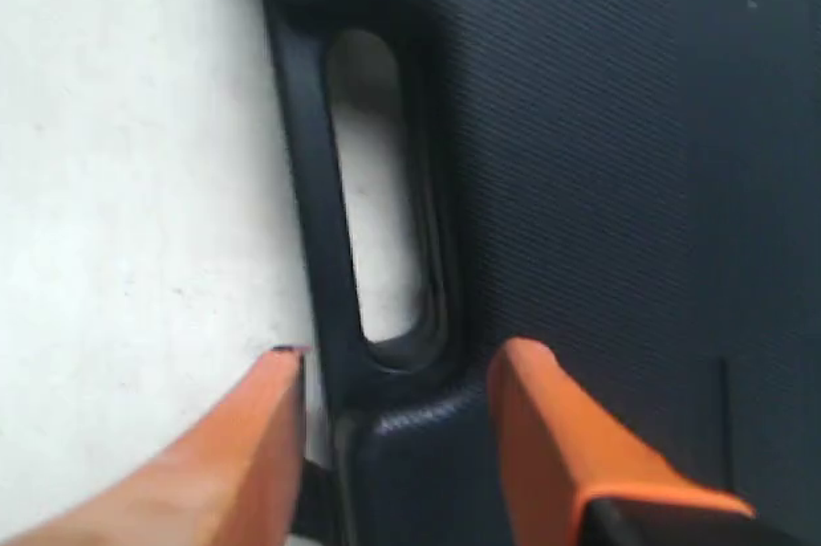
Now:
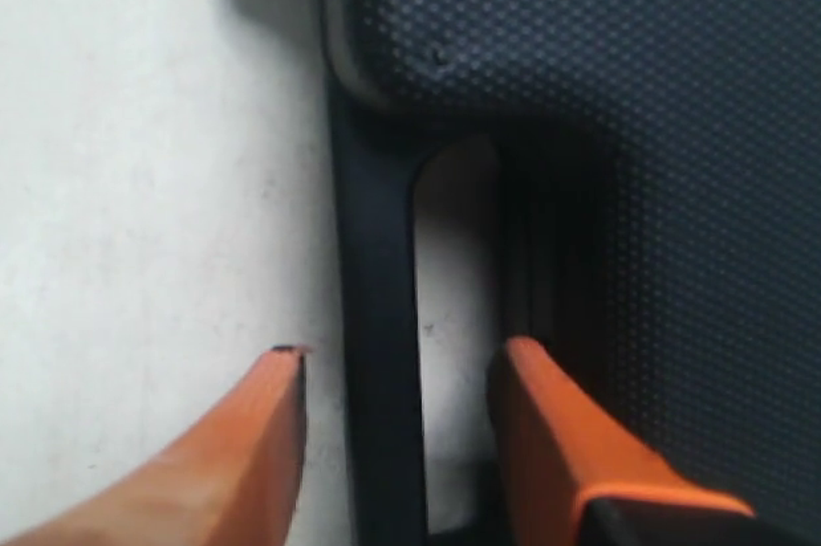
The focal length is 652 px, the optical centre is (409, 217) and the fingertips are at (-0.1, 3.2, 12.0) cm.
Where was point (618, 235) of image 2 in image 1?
[449, 95]
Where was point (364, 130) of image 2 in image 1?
[290, 24]
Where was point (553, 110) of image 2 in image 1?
out of view
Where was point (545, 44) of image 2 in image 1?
out of view
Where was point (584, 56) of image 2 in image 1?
out of view
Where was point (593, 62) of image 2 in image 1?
out of view
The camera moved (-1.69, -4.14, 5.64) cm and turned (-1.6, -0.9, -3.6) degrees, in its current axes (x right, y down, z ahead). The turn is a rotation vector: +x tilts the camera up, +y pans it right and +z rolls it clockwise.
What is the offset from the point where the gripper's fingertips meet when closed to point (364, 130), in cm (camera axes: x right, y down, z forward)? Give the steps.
In image 1: (290, 24)
Lens distortion: small
With the camera's turn undone = (290, 24) rotated by (1.6, 0.9, 3.6) degrees = (313, -2)
Parallax in y = -2 − 130 = -132 px
Pixels from centre = -2 − 217 = -219 px
Depth = (focal length × move down − pixels from centre × move ahead) / parallax = (652 × (-4.14) − (-219) × 5.64) / (-132) = (-2699.28 − (-1235.16)) / (-132) = -1464.12 / (-132) = 11.1 cm
Right of the camera = (x − centre x) × depth / focal length = (364 − 409) × 11.1 / 652 = -0.8 cm
Down from the camera = (y − centre y) × depth / focal length = (130 − 217) × 11.1 / 652 = -1.5 cm
Offset = (right, down, depth) − fingertips = (-0.8, -1.5, 11.1) − (-0.1, 3.2, 12.0) = (-0.7, -4.7, -0.9) cm
If I closed now, would that point be between the fingertips? no
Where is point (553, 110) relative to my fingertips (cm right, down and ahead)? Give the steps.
In image 1: out of view, so can't triangulate
Depth ≈ 10.3 cm
Right of the camera = (x − centre x) × depth / focal length = (553 − 409) × 10.3 / 652 = 2.3 cm
Down from the camera = (y − centre y) × depth / focal length = (110 − 217) × 10.3 / 652 = -1.7 cm
Offset = (right, down, depth) − fingertips = (2.3, -1.7, 10.3) − (-0.1, 3.2, 12.0) = (2.4, -4.9, -1.7) cm
If I closed now, would that point be between the fingertips? no
